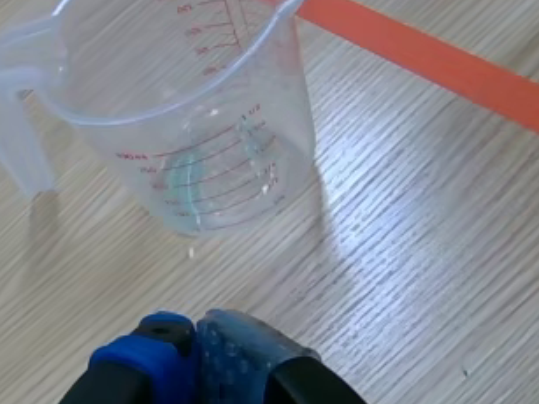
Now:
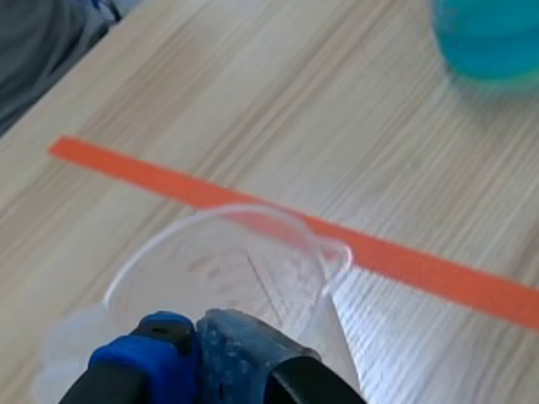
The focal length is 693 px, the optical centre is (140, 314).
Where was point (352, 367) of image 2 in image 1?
[314, 138]
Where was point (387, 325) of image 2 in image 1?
[362, 102]
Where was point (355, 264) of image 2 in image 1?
[347, 37]
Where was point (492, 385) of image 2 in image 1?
[454, 172]
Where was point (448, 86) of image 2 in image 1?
out of view
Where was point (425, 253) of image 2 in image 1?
[424, 33]
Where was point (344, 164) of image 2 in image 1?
out of view
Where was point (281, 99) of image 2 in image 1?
out of view
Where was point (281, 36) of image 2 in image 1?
out of view
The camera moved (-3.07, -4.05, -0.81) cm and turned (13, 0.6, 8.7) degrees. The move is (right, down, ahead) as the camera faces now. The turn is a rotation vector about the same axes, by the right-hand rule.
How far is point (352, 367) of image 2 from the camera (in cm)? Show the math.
In image 1: (314, 138)
Lens distortion: small
Without the rotation = (314, 138) rotated by (-13, -0.6, -8.7) degrees = (285, 276)
Parallax in y = 276 - 367 = -91 px
Pixels from centre = 276 - 314 = -38 px
Depth = (focal length * move down - pixels from centre * move ahead) / parallax = (693 * (-4.05) - (-38) * (-0.81)) / (-91) = (-2806.65 - 30.78) / (-91) = -2837.43 / (-91) = 31.2 cm
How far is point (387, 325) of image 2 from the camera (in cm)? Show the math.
In image 1: (362, 102)
Lens distortion: small
Without the rotation = (362, 102) rotated by (-13, -0.6, -8.7) degrees = (323, 237)
Parallax in y = 237 - 325 = -88 px
Pixels from centre = 237 - 314 = -77 px
Depth = (focal length * move down - pixels from centre * move ahead) / parallax = (693 * (-4.05) - (-77) * (-0.81)) / (-88) = (-2806.65 - 62.37) / (-88) = -2869.02 / (-88) = 32.6 cm
